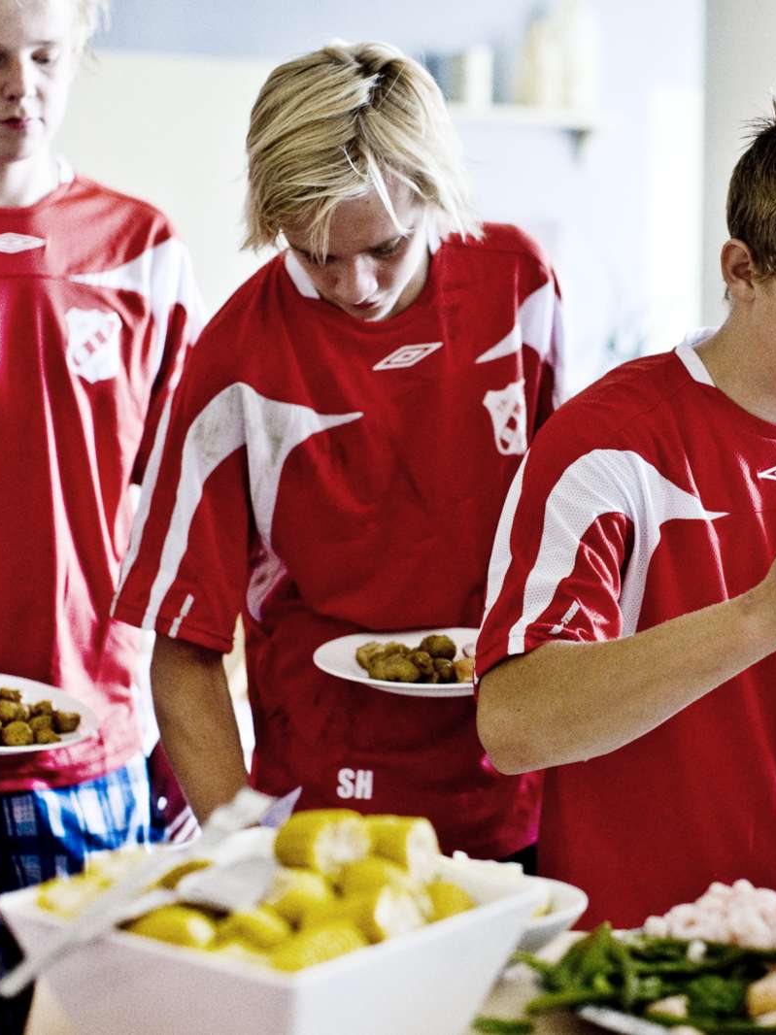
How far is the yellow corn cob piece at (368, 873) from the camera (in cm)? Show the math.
Edges: (334, 883), (406, 871)
Physical span ≈ 5.1 cm
Span in pixels = sqrt((406 - 334)^2 + (883 - 871)^2) = 73 px
Focal length ≈ 1640 px
Distance = focal length * physical span / span in pixels = 1640 * 5.1 / 73 = 114.6 cm
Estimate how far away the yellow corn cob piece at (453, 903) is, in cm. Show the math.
Edges: (429, 902), (474, 902)
Physical span ≈ 3.3 cm
Span in pixels = 474 - 429 = 45 px
Distance = focal length * physical span / span in pixels = 1640 * 3.3 / 45 = 120.3 cm
